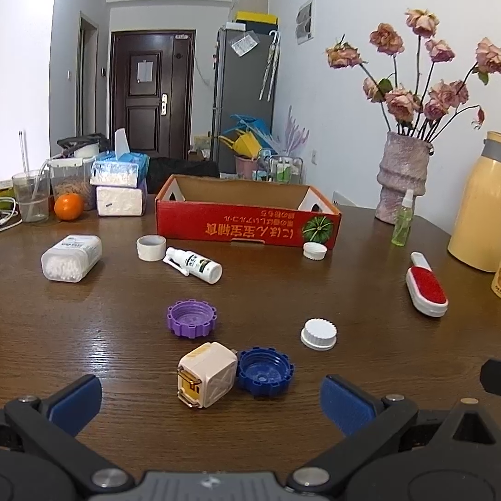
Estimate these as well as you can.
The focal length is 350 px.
To fit around the white ribbed lid, the fingers should spread 4.0 centimetres.
Seen from the camera, the cream plug adapter lies at a depth of 26.6 centimetres.
Measured from the camera, the farther of the white spray bottle and the dark blue cap @ (265, 370) is the white spray bottle.
The distance from the camera to the red cardboard box is 57.7 centimetres.
Between the cream plug adapter @ (207, 376) and the white spray bottle @ (195, 265), the distance is 22.7 centimetres.
The purple cap @ (191, 318) lies at a distance from the red cardboard box @ (246, 223) of about 25.8 centimetres.
